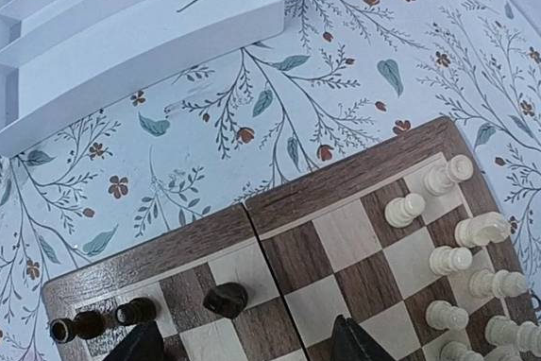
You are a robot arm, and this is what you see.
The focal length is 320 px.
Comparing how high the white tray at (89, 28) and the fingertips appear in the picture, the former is higher.
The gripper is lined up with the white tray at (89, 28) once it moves 6 inches to the left and 4 inches up.
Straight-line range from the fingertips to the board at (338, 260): 3 inches.
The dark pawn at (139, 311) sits 3 inches from the gripper's fingertips.
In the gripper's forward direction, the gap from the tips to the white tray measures 9 inches.
